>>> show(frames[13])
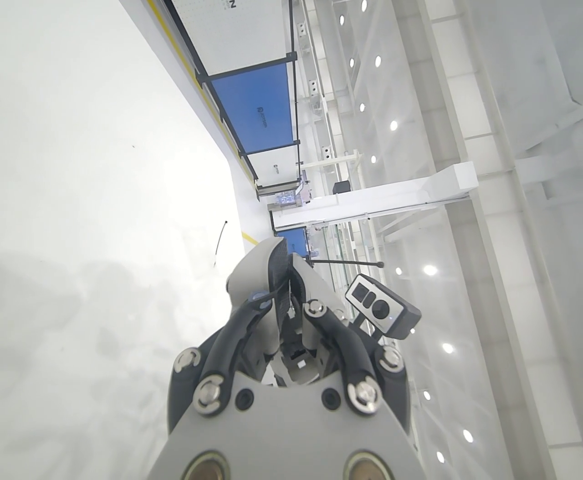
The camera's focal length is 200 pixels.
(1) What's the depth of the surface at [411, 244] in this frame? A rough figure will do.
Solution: 3.7m
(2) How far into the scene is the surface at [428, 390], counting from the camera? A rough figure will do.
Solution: 3.8m
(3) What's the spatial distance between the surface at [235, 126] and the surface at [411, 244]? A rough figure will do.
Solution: 3.5m
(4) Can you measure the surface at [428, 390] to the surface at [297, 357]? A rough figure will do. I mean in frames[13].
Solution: 5.2m
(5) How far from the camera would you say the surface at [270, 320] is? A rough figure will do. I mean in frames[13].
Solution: 0.1m
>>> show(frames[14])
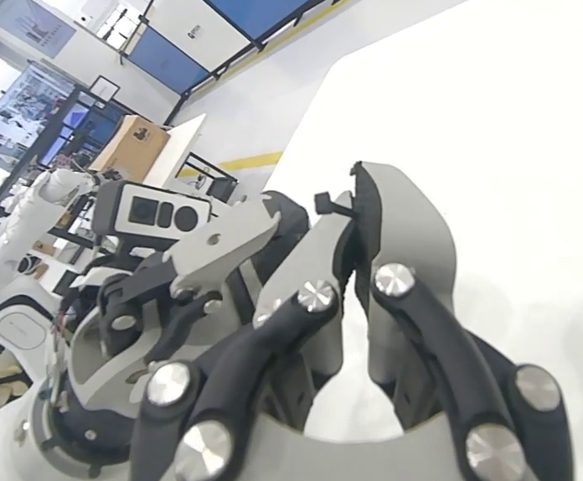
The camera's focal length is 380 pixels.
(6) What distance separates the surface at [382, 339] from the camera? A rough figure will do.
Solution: 0.1m
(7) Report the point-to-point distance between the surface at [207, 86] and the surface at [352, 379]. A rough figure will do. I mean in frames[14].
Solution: 5.2m
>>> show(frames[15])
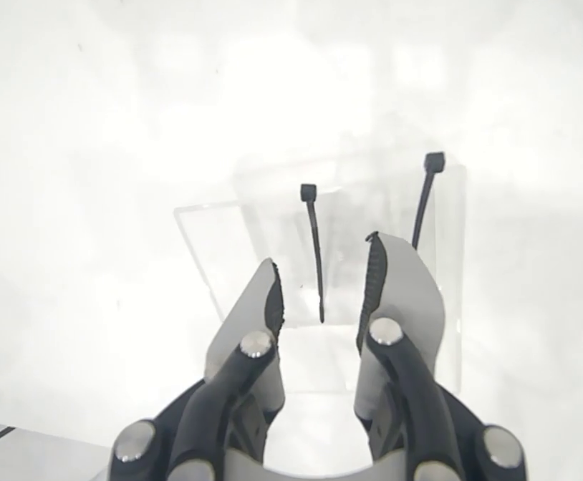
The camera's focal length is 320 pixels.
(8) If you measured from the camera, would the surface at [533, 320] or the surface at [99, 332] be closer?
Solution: the surface at [533, 320]
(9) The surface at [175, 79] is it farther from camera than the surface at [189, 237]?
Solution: no
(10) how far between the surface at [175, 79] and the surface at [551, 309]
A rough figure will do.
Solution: 0.2m
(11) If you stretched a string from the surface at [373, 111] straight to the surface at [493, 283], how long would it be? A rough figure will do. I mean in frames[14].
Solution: 0.3m
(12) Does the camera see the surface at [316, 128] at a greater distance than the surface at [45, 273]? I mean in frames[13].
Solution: yes
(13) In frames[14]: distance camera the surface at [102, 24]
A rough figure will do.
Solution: 5.0m
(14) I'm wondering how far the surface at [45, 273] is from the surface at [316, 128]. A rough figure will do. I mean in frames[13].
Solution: 4.7m
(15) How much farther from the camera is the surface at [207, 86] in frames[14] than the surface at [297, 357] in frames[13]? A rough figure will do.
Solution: 4.8m
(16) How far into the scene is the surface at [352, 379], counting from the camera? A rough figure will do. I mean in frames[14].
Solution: 0.3m
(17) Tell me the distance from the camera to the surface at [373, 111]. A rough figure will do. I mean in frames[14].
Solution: 0.5m
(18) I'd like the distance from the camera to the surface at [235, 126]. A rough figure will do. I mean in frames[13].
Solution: 1.9m
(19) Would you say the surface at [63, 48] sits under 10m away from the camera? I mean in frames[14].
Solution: yes
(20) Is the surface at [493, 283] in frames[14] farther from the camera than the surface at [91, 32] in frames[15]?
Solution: yes
